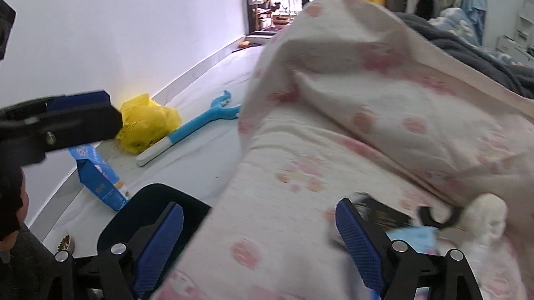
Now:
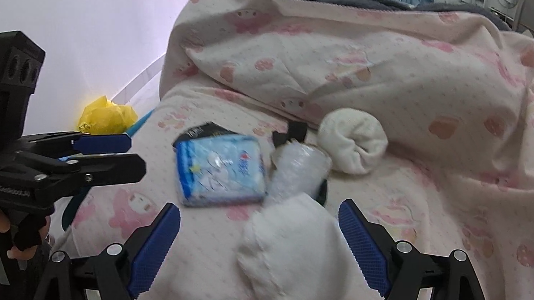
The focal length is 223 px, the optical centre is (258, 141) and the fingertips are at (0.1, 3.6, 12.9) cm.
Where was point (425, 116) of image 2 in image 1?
out of view
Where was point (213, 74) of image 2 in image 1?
[339, 116]
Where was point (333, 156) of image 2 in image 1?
[477, 239]
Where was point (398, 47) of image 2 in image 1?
[530, 138]
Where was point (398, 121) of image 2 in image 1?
[517, 207]
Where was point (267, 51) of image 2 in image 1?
[414, 108]
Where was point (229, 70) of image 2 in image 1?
[368, 119]
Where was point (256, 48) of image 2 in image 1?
[399, 99]
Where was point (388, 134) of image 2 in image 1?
[505, 216]
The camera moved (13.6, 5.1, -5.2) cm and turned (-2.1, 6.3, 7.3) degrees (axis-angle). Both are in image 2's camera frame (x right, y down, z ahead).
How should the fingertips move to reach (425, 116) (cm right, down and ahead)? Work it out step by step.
Same point in image 1: out of view, so can't triangulate
Estimated depth ~ 16.2 cm
Right of the camera ~ 15.4 cm
Down from the camera ~ -2.3 cm
Offset = (right, down, depth) - fingertips = (15.4, -2.3, 16.2) - (0.1, 3.6, 12.9) = (15.3, -5.9, 3.3) cm
Between the fingers? no
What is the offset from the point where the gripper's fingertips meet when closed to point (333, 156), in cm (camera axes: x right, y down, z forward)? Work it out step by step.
Same point in image 1: (477, 239)
Lens distortion: too large to triangulate
Estimated depth ~ 19.4 cm
Right of the camera ~ 6.8 cm
Down from the camera ~ 1.4 cm
Offset = (right, down, depth) - fingertips = (6.8, 1.4, 19.4) - (0.1, 3.6, 12.9) = (6.7, -2.2, 6.5) cm
Between the fingers? no
